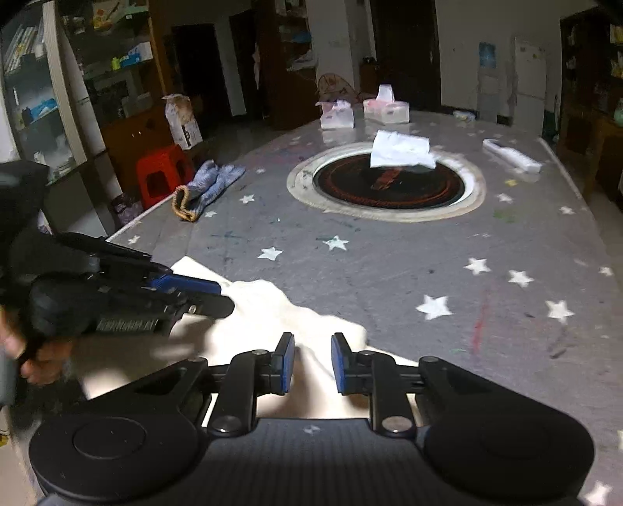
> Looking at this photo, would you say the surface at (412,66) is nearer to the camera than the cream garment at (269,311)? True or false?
False.
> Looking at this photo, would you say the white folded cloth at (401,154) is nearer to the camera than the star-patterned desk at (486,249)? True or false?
False.
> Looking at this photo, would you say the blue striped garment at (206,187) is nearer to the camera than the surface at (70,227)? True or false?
True.
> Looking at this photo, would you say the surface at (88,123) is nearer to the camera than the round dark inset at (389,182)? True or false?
False.
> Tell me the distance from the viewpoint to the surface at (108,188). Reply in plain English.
Along the camera's viewing axis, the surface at (108,188) is 152.6cm out.
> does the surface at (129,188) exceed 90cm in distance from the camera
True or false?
True.
